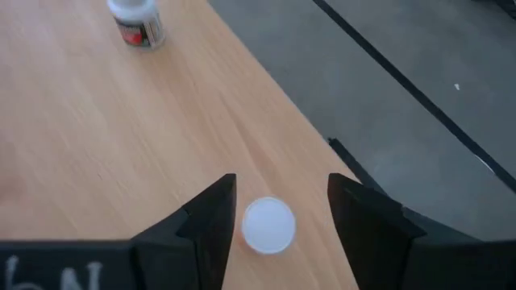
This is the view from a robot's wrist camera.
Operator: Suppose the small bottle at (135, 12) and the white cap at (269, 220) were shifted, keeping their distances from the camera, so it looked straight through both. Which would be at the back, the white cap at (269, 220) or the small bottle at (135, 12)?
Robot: The small bottle.
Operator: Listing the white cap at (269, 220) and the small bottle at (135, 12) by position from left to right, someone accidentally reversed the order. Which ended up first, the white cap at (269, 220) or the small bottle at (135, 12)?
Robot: The white cap.
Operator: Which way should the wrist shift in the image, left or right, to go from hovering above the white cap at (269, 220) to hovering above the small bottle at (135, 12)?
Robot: Left.
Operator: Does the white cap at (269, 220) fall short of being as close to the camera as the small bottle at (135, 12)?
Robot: No.
